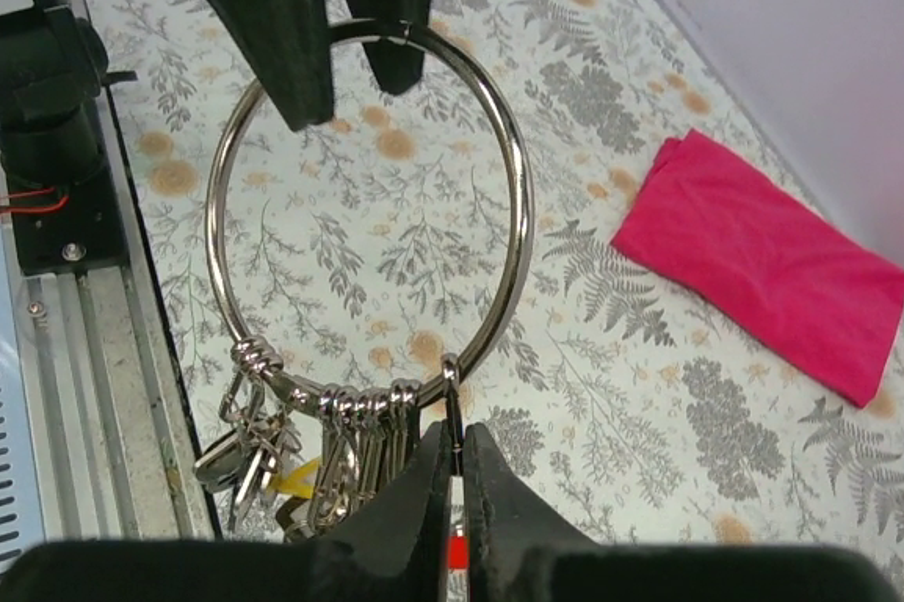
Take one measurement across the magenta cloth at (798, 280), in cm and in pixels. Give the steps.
Actual span ≈ 29.2 cm
Edge pixels: (646, 182), (892, 342)
Span in pixels = √((892 - 646)² + (342 - 182)²) = 293 px
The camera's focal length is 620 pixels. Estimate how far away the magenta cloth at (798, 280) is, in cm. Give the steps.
Distance from the camera = focal length × actual span / span in pixels = 620 × 29.2 / 293 = 61.8 cm
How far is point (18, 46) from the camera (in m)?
0.364
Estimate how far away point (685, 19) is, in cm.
84.0
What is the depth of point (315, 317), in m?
0.481
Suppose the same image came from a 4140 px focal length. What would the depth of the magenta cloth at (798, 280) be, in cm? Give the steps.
Distance from the camera = focal length × actual span / span in pixels = 4140 × 29.2 / 293 = 412.6 cm
